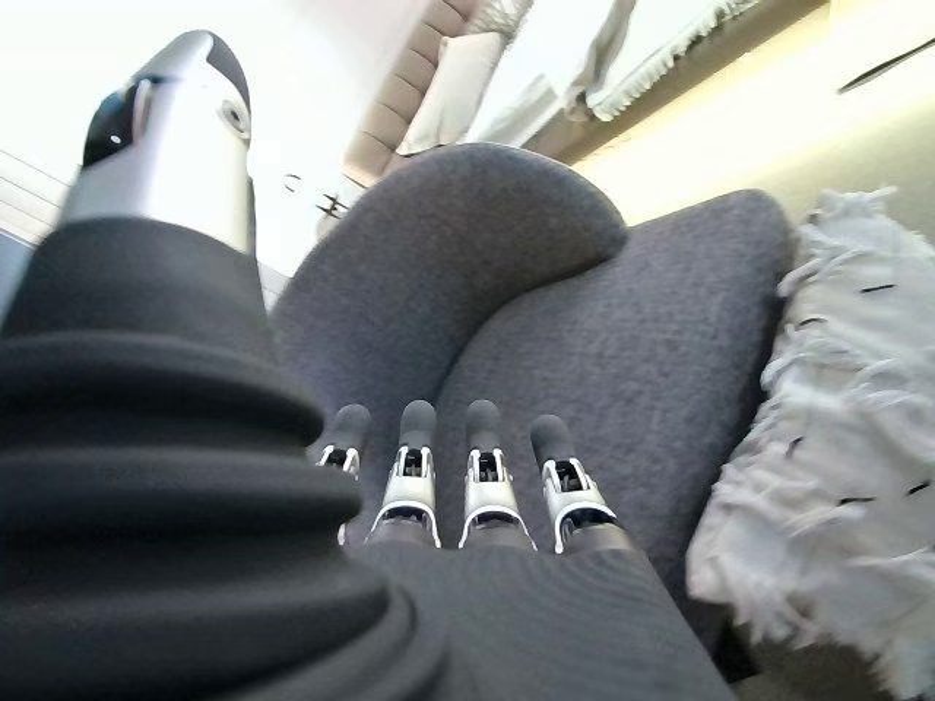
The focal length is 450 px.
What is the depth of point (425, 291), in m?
0.947
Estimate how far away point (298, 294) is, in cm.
98.4
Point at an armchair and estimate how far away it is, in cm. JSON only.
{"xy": [585, 336], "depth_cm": 62.3}
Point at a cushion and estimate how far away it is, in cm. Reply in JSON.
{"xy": [834, 468], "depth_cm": 37.2}
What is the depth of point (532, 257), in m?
0.783
